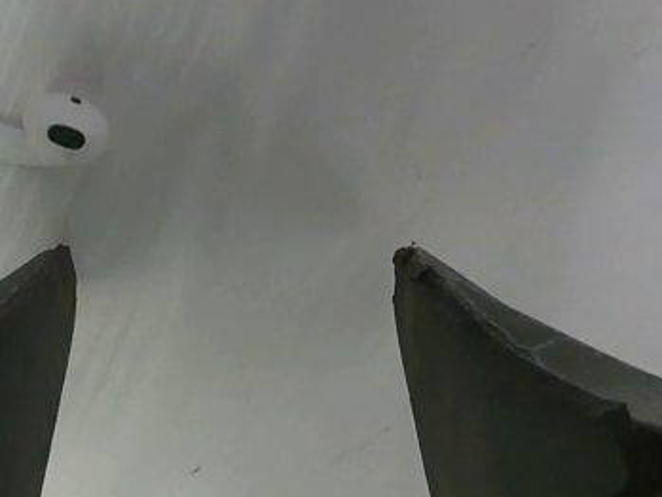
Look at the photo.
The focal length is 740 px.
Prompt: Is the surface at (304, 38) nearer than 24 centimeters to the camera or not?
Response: yes

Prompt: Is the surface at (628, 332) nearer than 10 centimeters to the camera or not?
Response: no

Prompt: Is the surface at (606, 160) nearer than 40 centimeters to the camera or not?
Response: yes

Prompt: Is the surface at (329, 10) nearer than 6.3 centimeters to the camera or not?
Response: no

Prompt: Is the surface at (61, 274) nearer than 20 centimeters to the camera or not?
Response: yes

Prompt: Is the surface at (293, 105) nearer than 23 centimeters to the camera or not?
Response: yes

